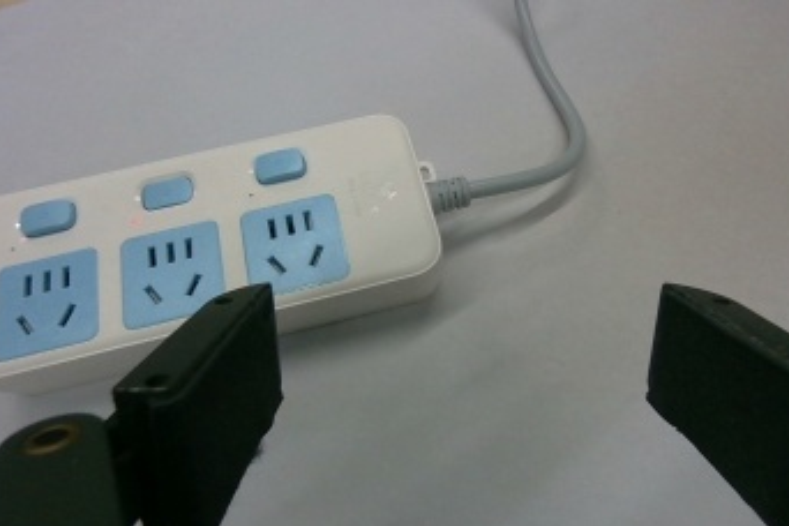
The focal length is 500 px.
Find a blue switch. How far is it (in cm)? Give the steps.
Position in the image: (47, 218)
Opposite edges: (18, 224), (75, 212)
Apparent size = sqrt((75 - 18)^2 + (224 - 212)^2) = 58 px
True size ≈ 2.1 cm
Depth = focal length * true size / apparent size = 500 * 2.1 / 58 = 18.1 cm
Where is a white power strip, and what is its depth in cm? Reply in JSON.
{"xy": [98, 254], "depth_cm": 17.8}
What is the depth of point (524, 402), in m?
0.18
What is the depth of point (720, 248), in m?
0.21
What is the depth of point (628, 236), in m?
0.21
